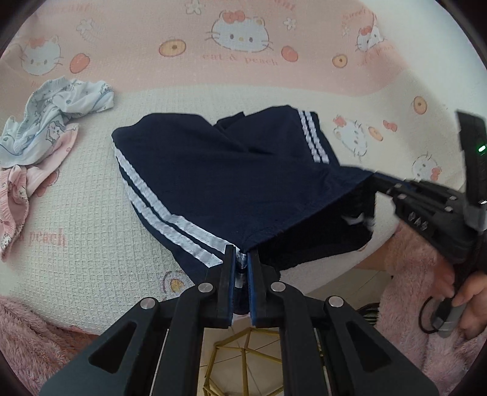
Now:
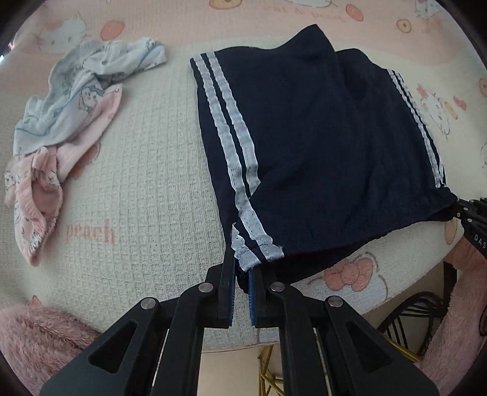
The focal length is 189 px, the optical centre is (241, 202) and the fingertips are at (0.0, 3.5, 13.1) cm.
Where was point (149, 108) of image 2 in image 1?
[96, 147]
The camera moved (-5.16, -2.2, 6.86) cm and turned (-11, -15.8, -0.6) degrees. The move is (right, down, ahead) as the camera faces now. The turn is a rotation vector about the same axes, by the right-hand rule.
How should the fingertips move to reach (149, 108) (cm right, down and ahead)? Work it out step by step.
In image 1: (96, 147)
Lens distortion: too large to triangulate
Depth by eye ~ 18.7 cm
Right of the camera ~ -11.0 cm
Down from the camera ~ -11.3 cm
From the fingertips = (right, down, depth) - fingertips = (-11.0, -11.3, 18.7) - (0.0, 3.5, 13.1) = (-11.0, -14.8, 5.6) cm
Between the fingers? no
